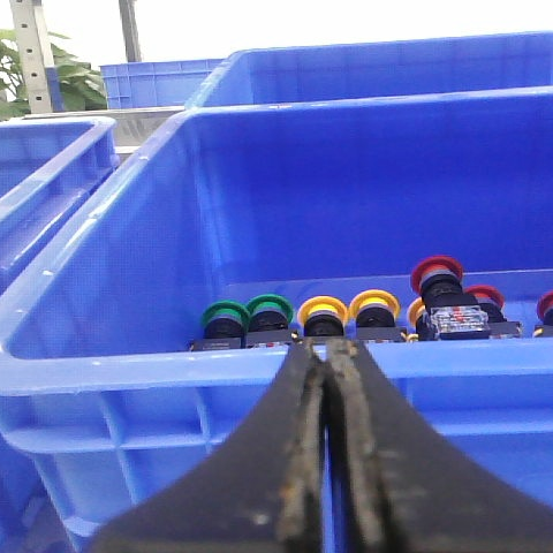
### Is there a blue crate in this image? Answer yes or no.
Yes

